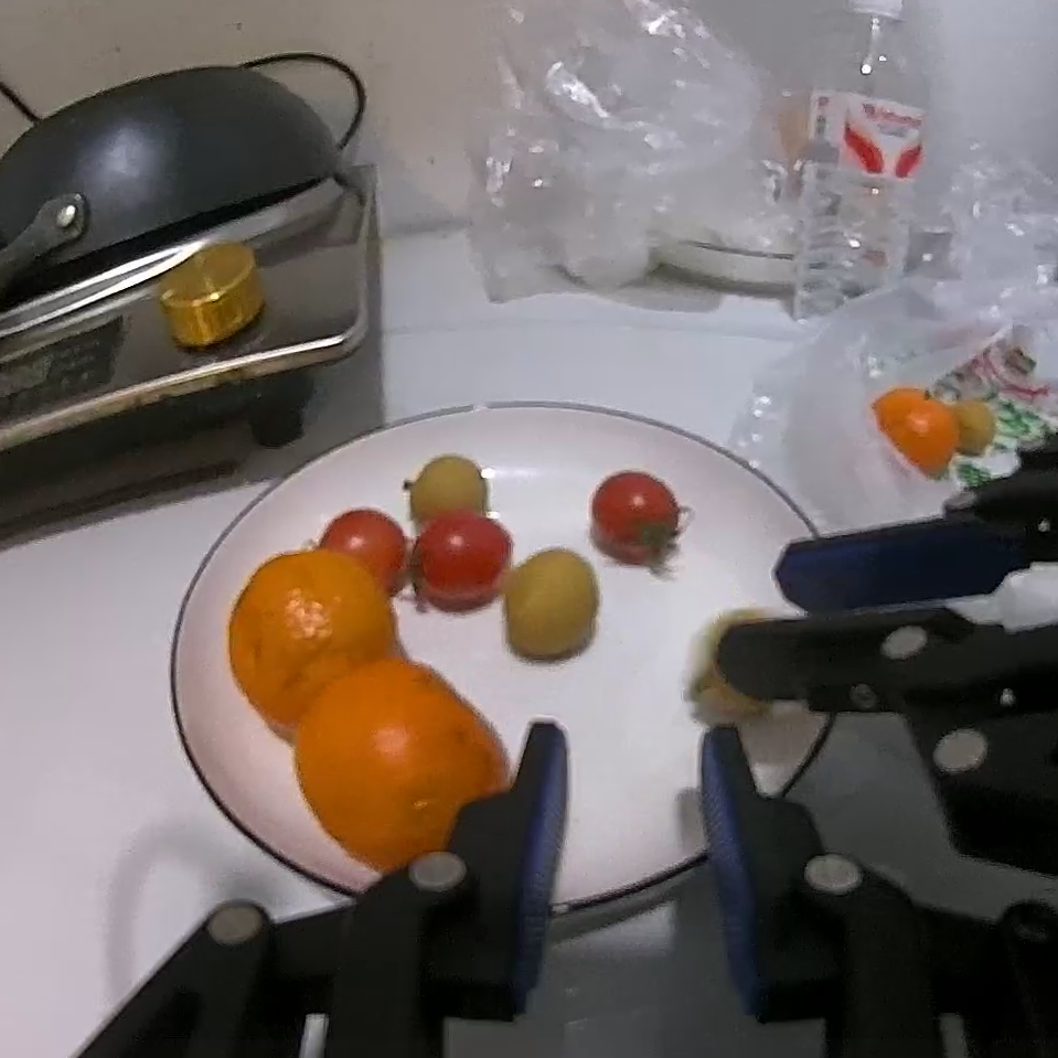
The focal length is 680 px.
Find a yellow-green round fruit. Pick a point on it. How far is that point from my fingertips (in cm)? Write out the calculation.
Where the fingertips would meet: pixel (625, 754), depth ≈ 13.1 cm
Yellow-green round fruit: pixel (549, 595), depth ≈ 17.1 cm
Forward = object depth - fingertip depth = 17.1 - 13.1 = 4.0 cm
Right of the fingertips ≈ -1.9 cm
Down from the fingertips ≈ -3.1 cm
Total distance = √(forward² + right² + down²) = √(4.0² + (-1.9)² + (-3.1)²) = 5.4 cm
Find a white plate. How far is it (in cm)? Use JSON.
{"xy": [617, 700], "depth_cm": 17.3}
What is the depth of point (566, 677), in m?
0.18
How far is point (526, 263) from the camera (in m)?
0.40
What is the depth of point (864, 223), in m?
0.33
